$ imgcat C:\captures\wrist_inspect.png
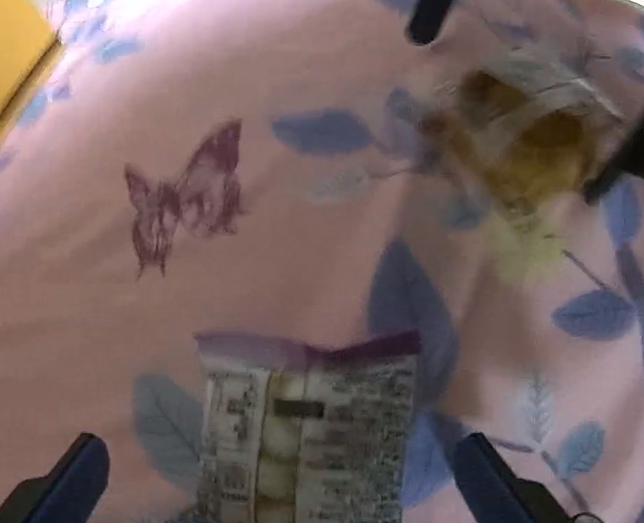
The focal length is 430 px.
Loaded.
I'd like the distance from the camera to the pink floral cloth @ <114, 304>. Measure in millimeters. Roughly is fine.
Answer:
Approximately 153 mm.
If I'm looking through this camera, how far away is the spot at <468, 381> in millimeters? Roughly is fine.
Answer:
About 120 mm from the camera.
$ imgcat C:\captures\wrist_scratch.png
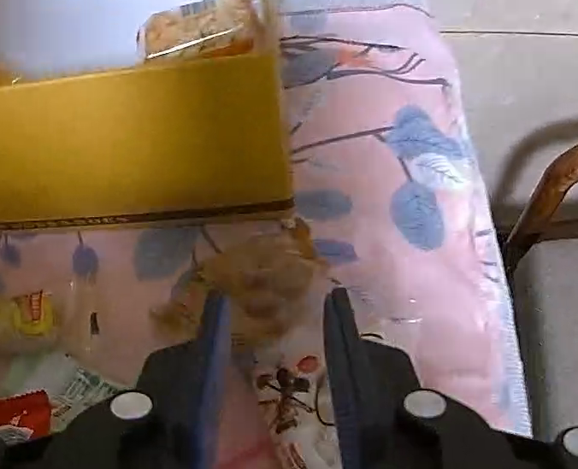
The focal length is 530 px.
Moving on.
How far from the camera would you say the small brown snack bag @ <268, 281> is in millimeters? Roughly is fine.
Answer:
About 254 mm from the camera.
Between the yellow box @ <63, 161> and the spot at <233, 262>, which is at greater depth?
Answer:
I think the spot at <233, 262>.
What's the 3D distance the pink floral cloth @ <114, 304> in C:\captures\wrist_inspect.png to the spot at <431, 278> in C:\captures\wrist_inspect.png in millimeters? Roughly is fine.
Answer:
Roughly 119 mm.
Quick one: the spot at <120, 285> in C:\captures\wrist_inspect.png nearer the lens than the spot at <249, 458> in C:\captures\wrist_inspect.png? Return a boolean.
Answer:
false
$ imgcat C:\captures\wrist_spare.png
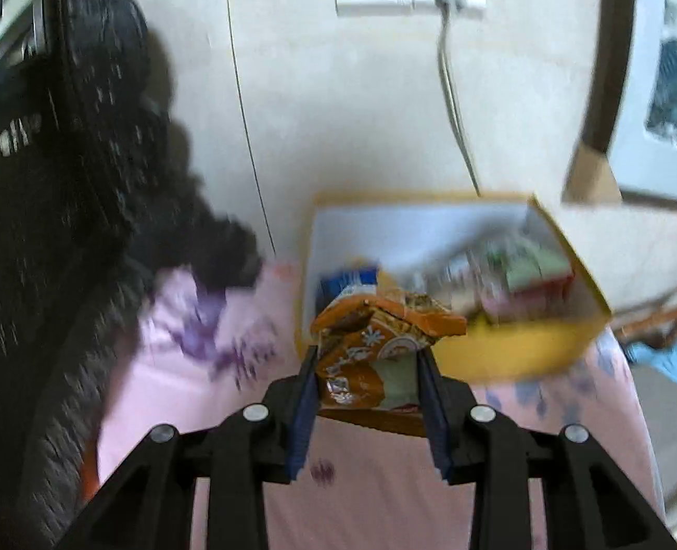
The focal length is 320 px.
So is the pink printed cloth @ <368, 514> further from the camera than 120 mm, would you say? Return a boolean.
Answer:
true
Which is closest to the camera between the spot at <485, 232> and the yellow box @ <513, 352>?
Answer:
That's the yellow box @ <513, 352>.
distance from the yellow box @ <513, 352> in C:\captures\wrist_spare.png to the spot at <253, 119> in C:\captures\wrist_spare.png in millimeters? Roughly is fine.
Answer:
I'd say 409 mm.
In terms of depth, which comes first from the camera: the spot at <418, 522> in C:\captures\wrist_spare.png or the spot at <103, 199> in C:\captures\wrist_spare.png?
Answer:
The spot at <418, 522> in C:\captures\wrist_spare.png is closer to the camera.
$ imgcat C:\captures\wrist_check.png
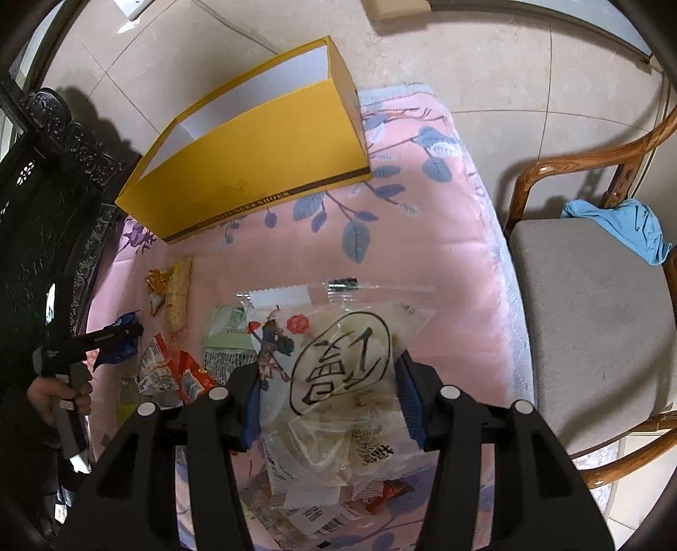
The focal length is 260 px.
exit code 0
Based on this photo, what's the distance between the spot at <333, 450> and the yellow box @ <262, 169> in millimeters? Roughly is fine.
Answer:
About 244 mm.
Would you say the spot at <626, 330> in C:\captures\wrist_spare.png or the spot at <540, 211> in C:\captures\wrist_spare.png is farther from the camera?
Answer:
I think the spot at <626, 330> in C:\captures\wrist_spare.png.
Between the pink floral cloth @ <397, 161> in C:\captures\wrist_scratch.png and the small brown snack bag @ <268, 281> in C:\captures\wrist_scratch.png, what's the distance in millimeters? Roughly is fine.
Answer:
Roughly 105 mm.
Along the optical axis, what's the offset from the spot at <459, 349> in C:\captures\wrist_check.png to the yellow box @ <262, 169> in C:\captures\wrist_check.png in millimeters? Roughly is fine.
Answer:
It's 81 mm deeper.
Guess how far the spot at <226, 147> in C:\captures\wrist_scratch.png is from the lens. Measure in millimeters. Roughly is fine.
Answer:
Roughly 229 mm from the viewpoint.
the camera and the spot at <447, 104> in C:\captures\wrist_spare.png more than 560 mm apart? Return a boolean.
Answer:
false
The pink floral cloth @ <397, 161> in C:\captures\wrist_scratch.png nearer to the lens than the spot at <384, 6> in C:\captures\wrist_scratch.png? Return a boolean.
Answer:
true
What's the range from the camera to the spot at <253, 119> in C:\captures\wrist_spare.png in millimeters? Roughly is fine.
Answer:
About 374 mm from the camera.
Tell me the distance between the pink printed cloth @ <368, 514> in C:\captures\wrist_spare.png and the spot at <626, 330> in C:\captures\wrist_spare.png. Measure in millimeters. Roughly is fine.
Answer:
About 652 mm, straight-line.
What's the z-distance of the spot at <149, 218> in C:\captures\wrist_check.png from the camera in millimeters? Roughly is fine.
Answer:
About 289 mm from the camera.
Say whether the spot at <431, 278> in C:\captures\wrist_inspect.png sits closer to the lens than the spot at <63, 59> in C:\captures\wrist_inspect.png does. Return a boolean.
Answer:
true
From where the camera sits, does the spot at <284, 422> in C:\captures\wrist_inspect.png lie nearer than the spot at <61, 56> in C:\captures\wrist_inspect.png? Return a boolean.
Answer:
true
